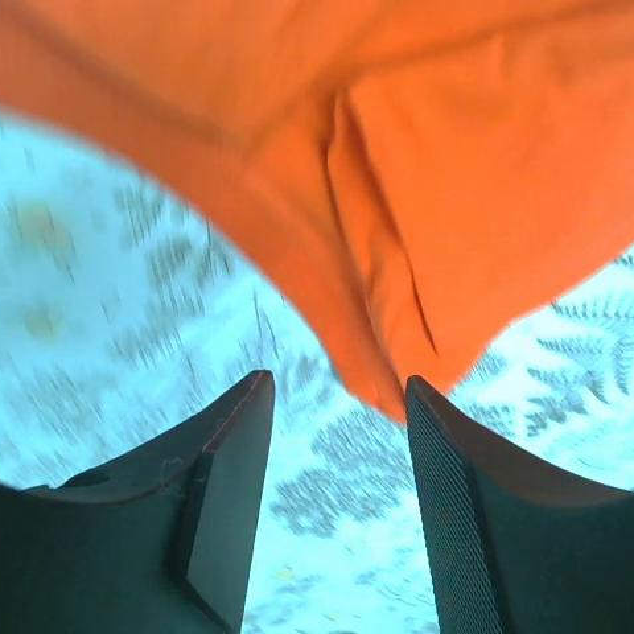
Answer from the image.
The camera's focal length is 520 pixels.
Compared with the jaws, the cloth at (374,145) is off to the right.
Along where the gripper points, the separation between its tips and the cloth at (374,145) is 3 inches.
